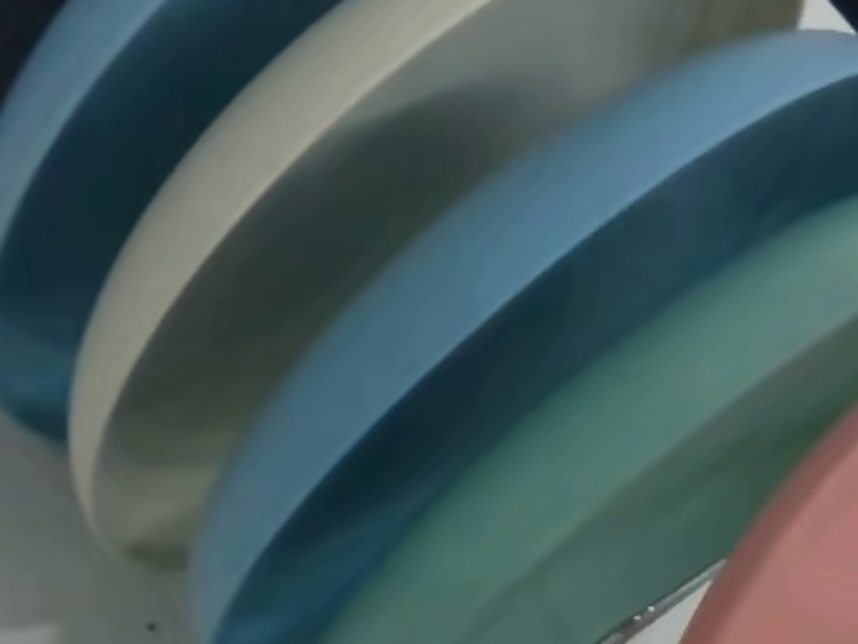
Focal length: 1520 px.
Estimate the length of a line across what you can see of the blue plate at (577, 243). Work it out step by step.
Actual size ~ 16.5 cm
Edge pixels: (194, 592), (855, 37)
Size in the image = sqrt((855 - 194)**2 + (592 - 37)**2) = 863 px
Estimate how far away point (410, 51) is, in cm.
25.1
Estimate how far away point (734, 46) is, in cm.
27.3
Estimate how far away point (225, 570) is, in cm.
29.2
